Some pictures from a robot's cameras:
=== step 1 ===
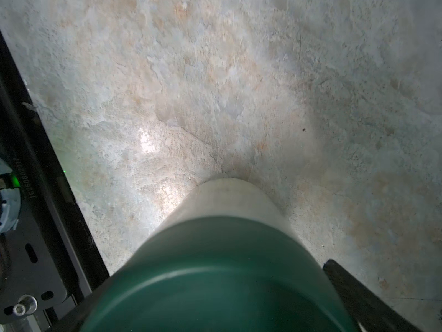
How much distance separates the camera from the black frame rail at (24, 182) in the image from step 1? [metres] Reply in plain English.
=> The range from the camera to the black frame rail at (24, 182) in the image from step 1 is 0.154m.
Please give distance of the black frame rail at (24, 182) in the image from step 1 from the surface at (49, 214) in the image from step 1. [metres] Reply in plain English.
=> The black frame rail at (24, 182) in the image from step 1 and the surface at (49, 214) in the image from step 1 sit about 0.030m from each other.
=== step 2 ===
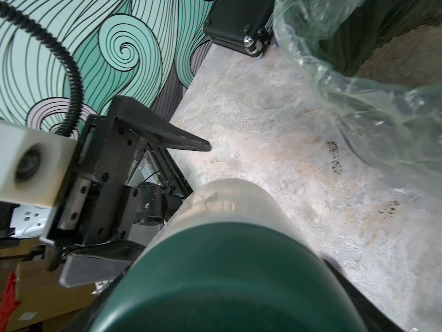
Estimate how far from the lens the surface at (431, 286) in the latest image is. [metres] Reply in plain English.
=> The camera is separated from the surface at (431, 286) in the latest image by 0.225m.
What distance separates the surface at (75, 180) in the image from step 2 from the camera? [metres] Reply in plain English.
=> Along the camera's viewing axis, the surface at (75, 180) in the image from step 2 is 0.150m out.
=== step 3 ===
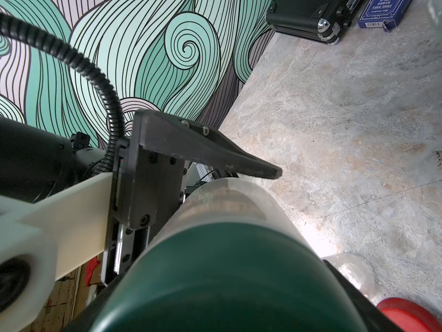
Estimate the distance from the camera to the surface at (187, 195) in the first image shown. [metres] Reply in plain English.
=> Measured from the camera, the surface at (187, 195) in the first image shown is 0.156m away.
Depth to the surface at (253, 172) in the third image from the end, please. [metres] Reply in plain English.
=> The surface at (253, 172) in the third image from the end lies at roughly 0.156m from the camera.
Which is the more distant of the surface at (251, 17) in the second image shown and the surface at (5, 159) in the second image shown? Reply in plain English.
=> For the surface at (251, 17) in the second image shown versus the surface at (5, 159) in the second image shown, the deeper object is the surface at (251, 17) in the second image shown.
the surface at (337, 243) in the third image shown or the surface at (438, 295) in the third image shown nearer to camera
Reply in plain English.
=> Weighing the surface at (337, 243) in the third image shown against the surface at (438, 295) in the third image shown for camera distance, the nearer is the surface at (438, 295) in the third image shown.
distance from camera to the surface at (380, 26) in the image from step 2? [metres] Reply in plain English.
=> The image puts the surface at (380, 26) in the image from step 2 at a depth of 0.231m.
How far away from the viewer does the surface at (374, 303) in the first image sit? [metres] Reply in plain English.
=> The scene depth at the surface at (374, 303) in the first image is 0.066m.
